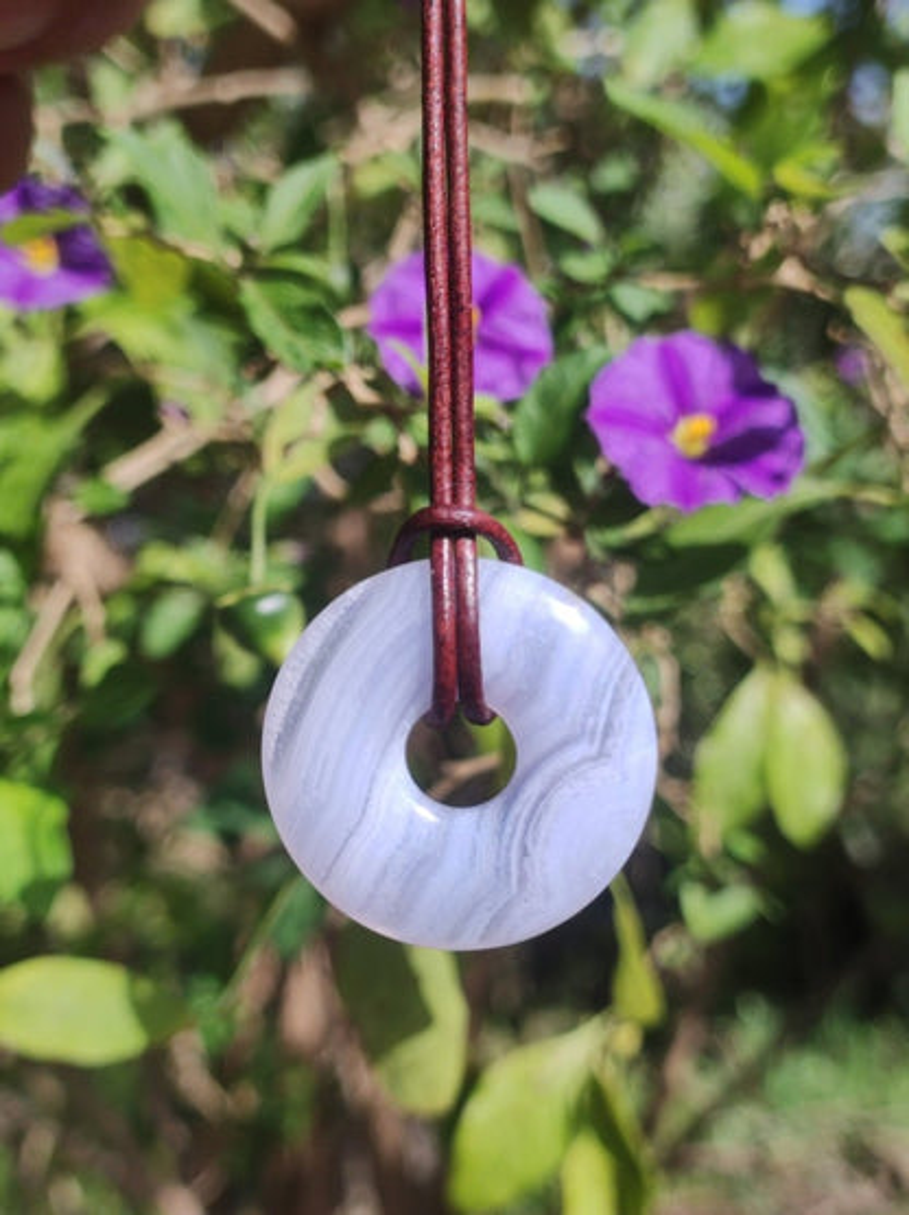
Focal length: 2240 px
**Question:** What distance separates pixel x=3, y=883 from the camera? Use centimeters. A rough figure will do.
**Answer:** 24cm

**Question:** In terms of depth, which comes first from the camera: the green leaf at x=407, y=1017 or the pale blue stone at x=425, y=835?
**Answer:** the pale blue stone

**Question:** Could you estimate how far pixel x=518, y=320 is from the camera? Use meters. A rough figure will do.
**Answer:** 0.26m

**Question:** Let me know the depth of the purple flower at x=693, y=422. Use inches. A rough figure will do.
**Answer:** 10in

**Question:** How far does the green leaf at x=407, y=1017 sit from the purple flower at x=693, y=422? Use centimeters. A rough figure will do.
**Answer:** 8cm

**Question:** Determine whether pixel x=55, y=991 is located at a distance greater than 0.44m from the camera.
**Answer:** no

